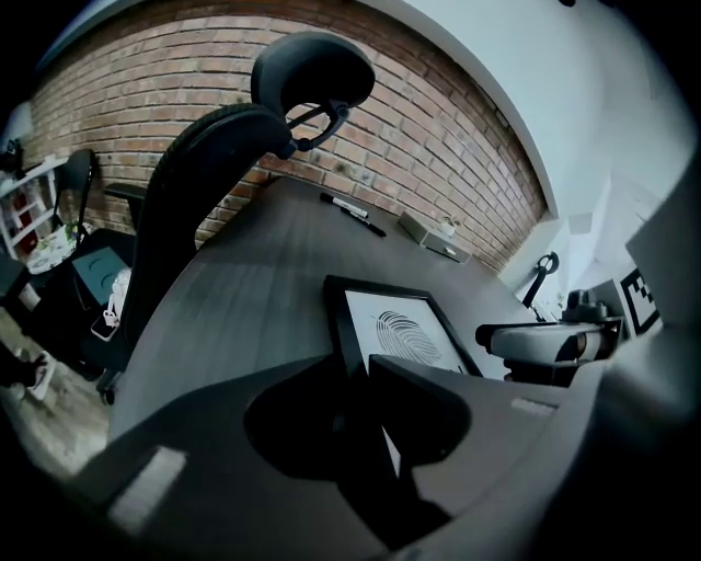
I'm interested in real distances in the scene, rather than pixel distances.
[request] How far is the point at (480, 301) away from the point at (363, 135)? Round it.
[reply] 61 centimetres
[request] Camera-wise, the point at (480, 301) or the point at (471, 324), which is closer?
[reply] the point at (471, 324)
[request] distance from camera to the point at (278, 150)? Round it.
[reply] 21 centimetres
[request] Can you measure the point at (461, 240) to the point at (471, 324)? Round it.
[reply] 79 centimetres
[request] For the log: distance between the point at (330, 252) and the point at (278, 150)? Round it.
[reply] 19 centimetres
[request] Estimate how far from the lens the point at (363, 135) is. Round it.
[reply] 45 centimetres
[request] The point at (464, 138) or the point at (330, 252): which one is nearer the camera?
[reply] the point at (330, 252)
[request] How far back from the lens is the point at (461, 240)? Round it.
[reply] 83 centimetres
